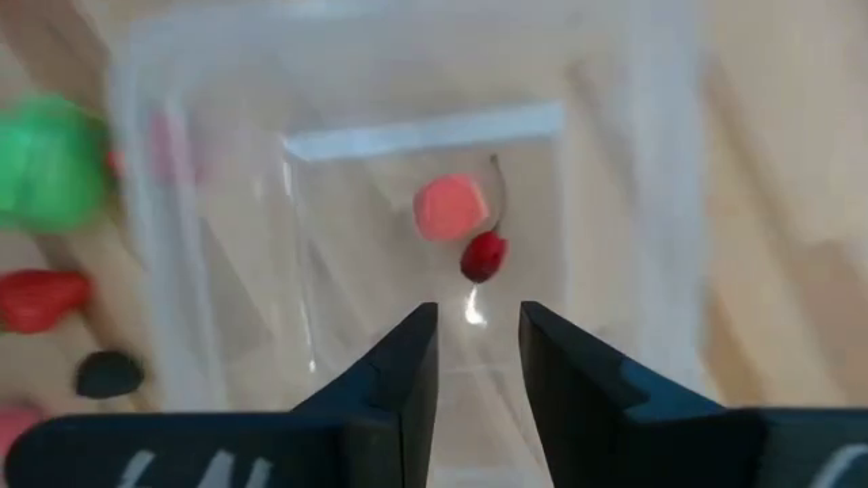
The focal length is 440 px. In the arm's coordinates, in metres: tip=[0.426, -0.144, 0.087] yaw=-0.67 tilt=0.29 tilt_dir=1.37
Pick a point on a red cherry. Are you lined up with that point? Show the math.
Red cherry: at (483, 255)
Spot straight below the gripper: (491, 272)
Offset right in the picture ≈ -0.003 m
Offset up in the picture ≈ 0.008 m
Picture right, in the arm's axes = (cos(yaw), sin(yaw)) = (cos(-0.67), sin(-0.67)) = (0.784, -0.621)
Picture up, in the arm's axes = (-sin(yaw), cos(yaw)) = (0.621, 0.784)
Move = offset right × picture right + offset up × picture up = -0.003 × (0.784, -0.621) + 0.008 × (0.621, 0.784) = (0.003, 0.008) m
New position = tip + move = (0.426, -0.144) + (0.003, 0.008) = (0.429, -0.136) m
Distance to move = √(0.003² + 0.008²) = 0.009 m
Lined up (within 0.02 m)? 0.009 < 0.02, so yes
